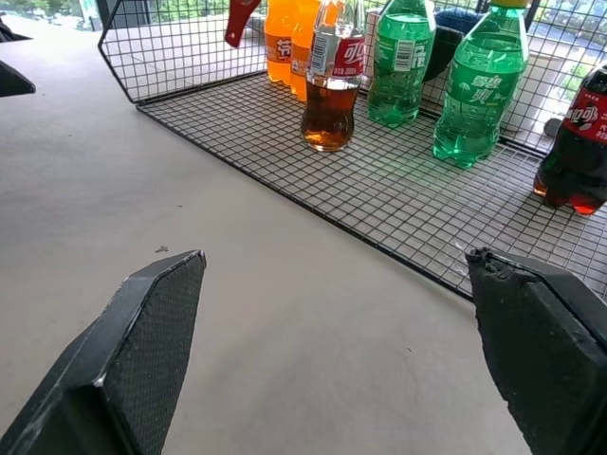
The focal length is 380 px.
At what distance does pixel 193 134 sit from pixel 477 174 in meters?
0.280

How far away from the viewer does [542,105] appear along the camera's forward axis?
391 mm

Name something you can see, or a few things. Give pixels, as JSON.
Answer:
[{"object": "wire rack", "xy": [380, 191]}]

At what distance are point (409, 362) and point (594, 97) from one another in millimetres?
244

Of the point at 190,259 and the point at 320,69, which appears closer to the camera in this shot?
the point at 190,259

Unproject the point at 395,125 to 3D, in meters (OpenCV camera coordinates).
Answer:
(0.106, -0.113, 0.417)

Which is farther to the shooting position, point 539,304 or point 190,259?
point 190,259

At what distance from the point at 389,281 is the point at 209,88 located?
36.1 centimetres

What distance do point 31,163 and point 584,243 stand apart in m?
0.460

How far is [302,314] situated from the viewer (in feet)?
0.715

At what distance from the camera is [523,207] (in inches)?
12.52

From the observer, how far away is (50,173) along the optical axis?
0.315 m

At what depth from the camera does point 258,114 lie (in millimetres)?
429

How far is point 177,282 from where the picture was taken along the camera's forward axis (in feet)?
0.282

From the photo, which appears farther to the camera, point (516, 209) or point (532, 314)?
point (516, 209)

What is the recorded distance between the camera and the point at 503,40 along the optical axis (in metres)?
0.296

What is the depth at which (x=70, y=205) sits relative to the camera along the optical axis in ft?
0.934

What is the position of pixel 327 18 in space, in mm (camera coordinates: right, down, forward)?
(24, -177, 314)
